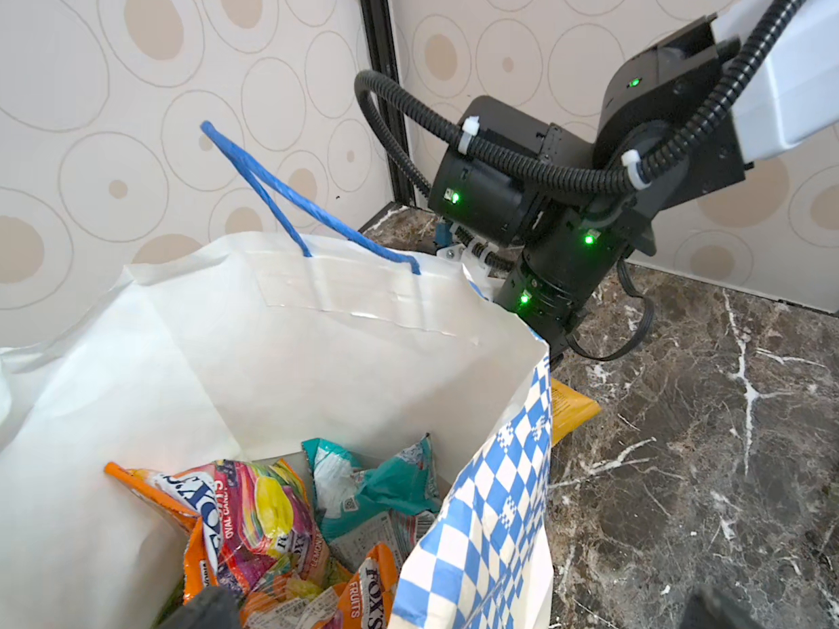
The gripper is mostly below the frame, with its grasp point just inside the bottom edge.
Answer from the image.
fingertips to the teal packet at x=355, y=493, forward component along the tool axis only? I need it in centimetres. Just the number.
Answer:
20
How far ahead of the fingertips, along the gripper's axis, is the bag at x=243, y=349? I need it in centimetres. Just the number.
Answer:
23
How far should the hand move laterally to line up with the teal packet at x=355, y=493? I need it in centimetres.
Answer:
left by 8
